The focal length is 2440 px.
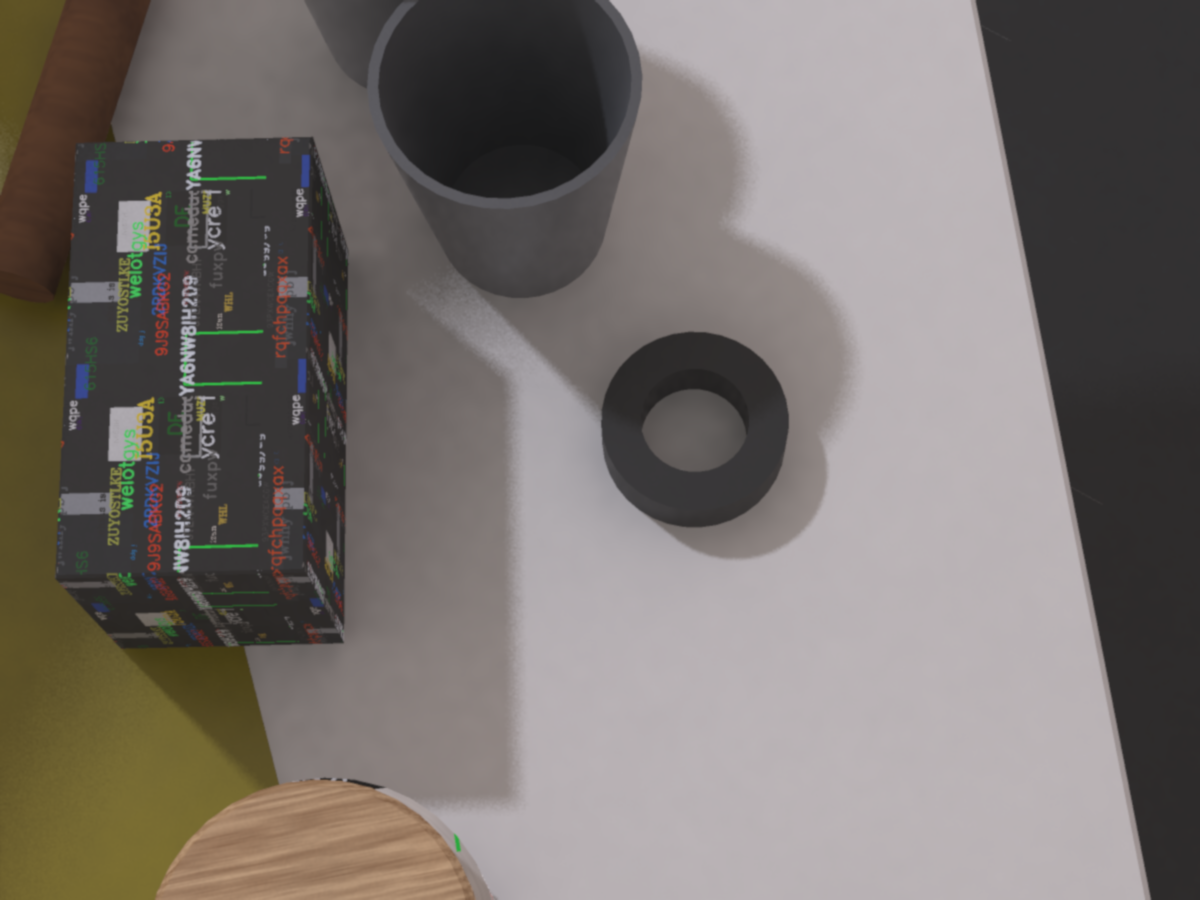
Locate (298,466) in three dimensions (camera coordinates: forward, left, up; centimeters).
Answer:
(64.7, 8.0, -0.4)

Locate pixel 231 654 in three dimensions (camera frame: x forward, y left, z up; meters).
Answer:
(0.720, 0.109, -0.060)

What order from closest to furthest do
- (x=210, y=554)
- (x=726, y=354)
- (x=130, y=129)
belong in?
(x=210, y=554) → (x=726, y=354) → (x=130, y=129)

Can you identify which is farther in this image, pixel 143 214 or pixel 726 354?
pixel 726 354

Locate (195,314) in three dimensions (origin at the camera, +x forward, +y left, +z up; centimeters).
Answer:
(66.0, 11.0, 3.7)

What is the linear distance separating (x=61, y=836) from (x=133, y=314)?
0.517ft

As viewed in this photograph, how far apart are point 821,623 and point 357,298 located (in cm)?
17.5

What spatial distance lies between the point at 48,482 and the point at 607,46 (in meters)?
0.215

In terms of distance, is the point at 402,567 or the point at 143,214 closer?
the point at 143,214

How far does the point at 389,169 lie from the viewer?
2.512 feet

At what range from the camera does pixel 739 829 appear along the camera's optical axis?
702 millimetres

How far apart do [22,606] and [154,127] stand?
15.9cm

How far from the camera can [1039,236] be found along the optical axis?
1.520m

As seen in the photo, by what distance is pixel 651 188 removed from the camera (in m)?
0.762

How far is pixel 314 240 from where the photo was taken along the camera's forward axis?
0.674 meters

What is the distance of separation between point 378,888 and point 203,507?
11.9 centimetres

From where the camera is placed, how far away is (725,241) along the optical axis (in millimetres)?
756

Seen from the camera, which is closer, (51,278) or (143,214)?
(143,214)

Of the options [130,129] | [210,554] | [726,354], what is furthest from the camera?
[130,129]

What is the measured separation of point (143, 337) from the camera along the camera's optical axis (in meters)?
0.659

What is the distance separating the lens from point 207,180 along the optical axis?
672 millimetres

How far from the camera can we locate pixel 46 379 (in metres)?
0.746

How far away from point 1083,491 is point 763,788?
80.7cm
